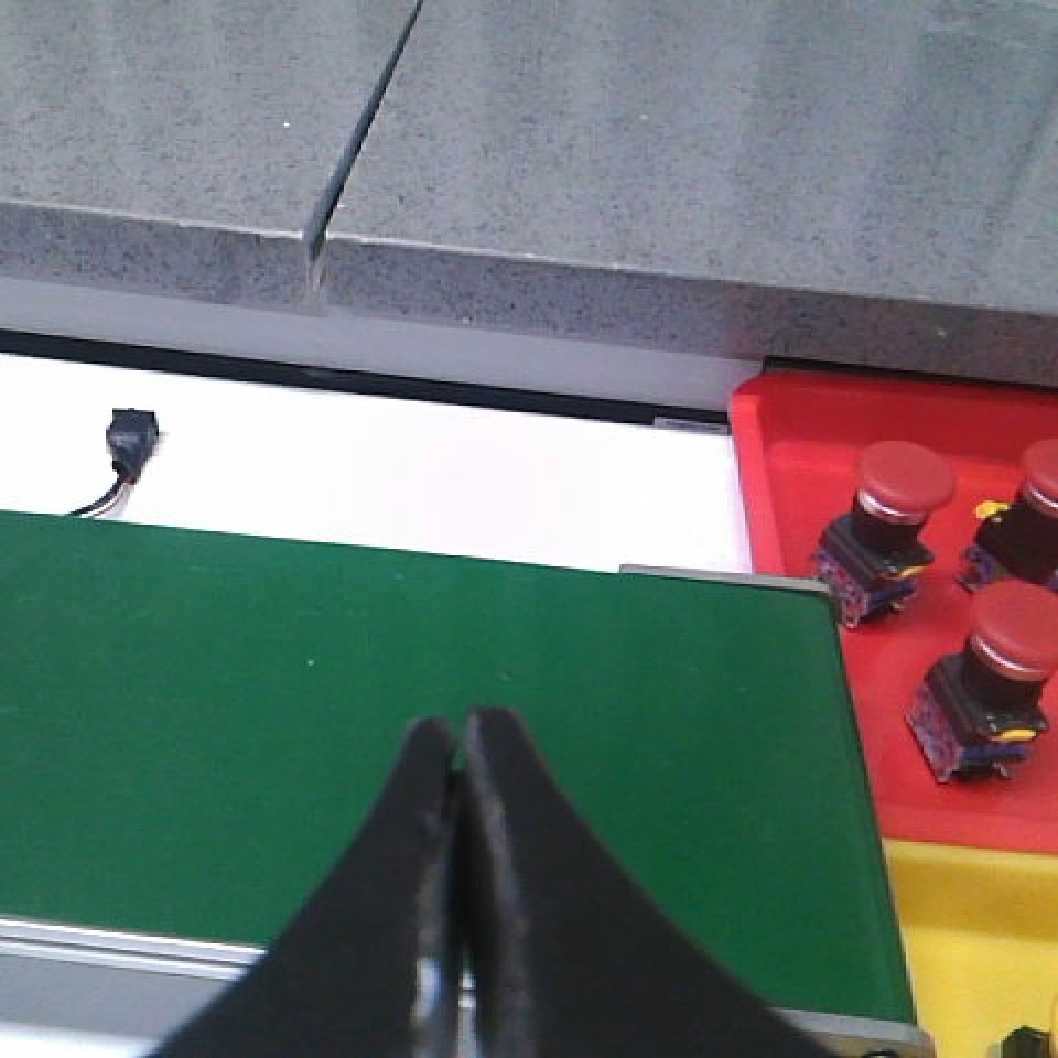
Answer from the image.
1. Width of the red-domed button located at [907, 479] please. Report lengths in m. A rough figure will do.
0.04
